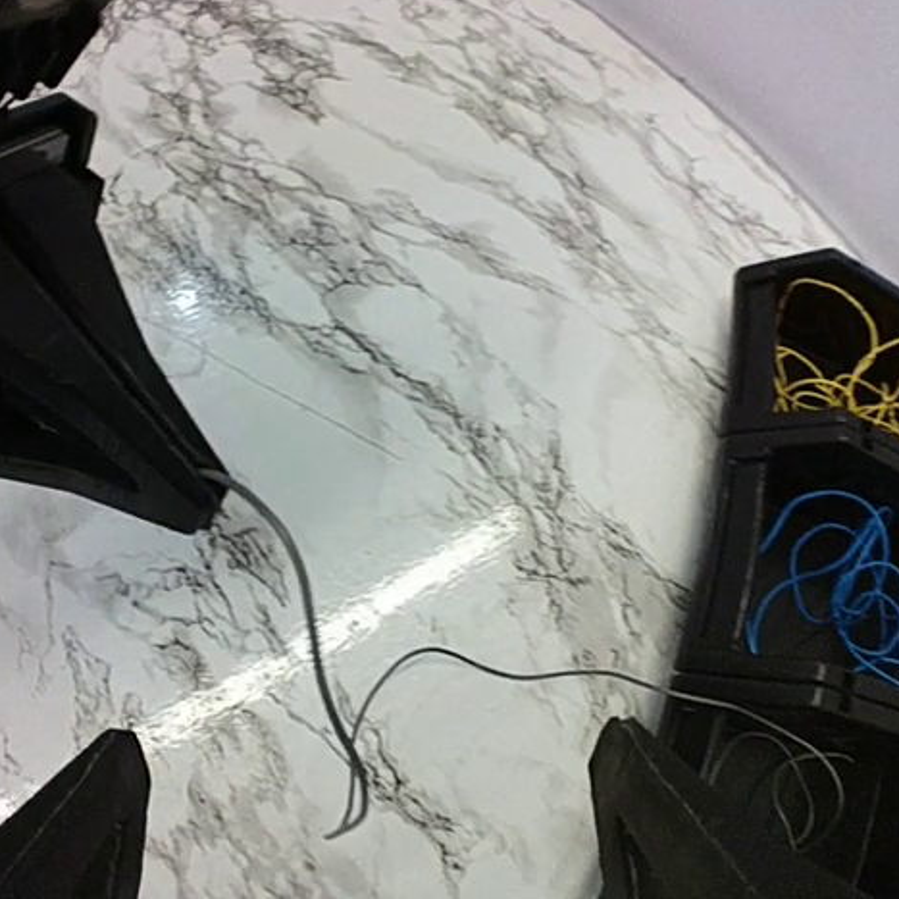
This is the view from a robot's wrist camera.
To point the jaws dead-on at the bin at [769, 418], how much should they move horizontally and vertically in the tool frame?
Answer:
Right: 19.6 cm, down: 3.1 cm
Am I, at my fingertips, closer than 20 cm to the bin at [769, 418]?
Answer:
No
